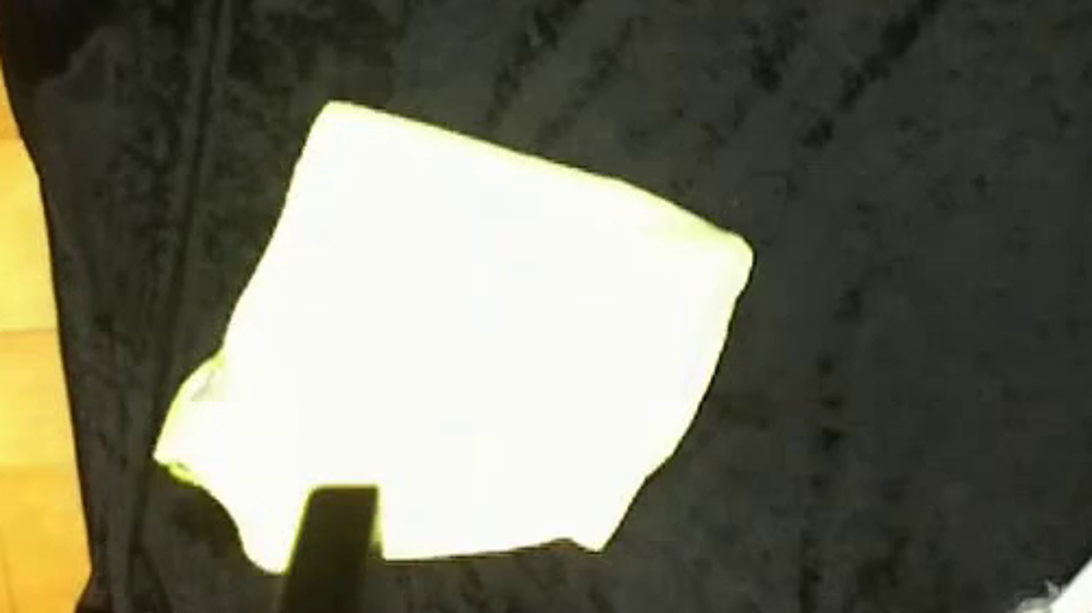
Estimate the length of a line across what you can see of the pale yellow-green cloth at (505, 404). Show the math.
True size ≈ 16.4 cm
Endpoints: (254, 279), (646, 475)
Size in the image = √((646 − 254)² + (475 − 279)²) = 438 px
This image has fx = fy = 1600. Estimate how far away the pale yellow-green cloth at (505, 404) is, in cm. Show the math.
Distance from the camera = focal length × true size / size in the image = 1600 × 16.4 / 438 = 59.9 cm
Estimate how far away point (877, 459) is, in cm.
58.5
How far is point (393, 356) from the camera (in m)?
0.595
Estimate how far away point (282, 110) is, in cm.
61.0
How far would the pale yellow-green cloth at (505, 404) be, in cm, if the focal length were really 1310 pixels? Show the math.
Distance from the camera = focal length × true size / size in the image = 1310 × 16.4 / 438 = 49.1 cm
